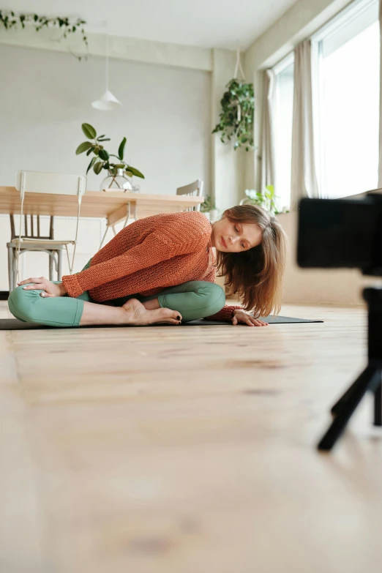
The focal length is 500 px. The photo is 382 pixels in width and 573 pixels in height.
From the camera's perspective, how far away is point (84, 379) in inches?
31.2

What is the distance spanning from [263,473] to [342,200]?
25cm

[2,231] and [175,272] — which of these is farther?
[2,231]

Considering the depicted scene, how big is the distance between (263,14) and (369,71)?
150 centimetres

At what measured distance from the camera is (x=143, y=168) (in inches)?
212

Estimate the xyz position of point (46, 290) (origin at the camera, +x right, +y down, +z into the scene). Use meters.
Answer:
(-0.46, 0.01, 1.60)

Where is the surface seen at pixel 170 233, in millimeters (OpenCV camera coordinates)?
(-67, -169, 1607)

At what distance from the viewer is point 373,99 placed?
3.71 metres

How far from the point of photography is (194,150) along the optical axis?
5535 millimetres

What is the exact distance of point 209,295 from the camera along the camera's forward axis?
1782mm

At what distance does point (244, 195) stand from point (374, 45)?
2.10m

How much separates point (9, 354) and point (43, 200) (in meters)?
2.14

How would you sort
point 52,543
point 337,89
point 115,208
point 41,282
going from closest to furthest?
point 52,543 → point 41,282 → point 115,208 → point 337,89

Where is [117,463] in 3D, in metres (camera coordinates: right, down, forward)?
(-0.06, 0.15, 0.42)

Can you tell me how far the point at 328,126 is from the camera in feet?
14.1

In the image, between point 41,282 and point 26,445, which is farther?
point 41,282

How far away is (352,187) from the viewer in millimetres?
4008

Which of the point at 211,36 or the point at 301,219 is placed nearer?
the point at 301,219

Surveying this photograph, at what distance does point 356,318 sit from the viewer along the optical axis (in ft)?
7.34

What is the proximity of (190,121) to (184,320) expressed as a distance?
4137 millimetres

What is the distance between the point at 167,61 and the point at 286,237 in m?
4.31

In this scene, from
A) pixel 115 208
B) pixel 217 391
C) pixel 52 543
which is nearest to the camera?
pixel 52 543

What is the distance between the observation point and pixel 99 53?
516 centimetres
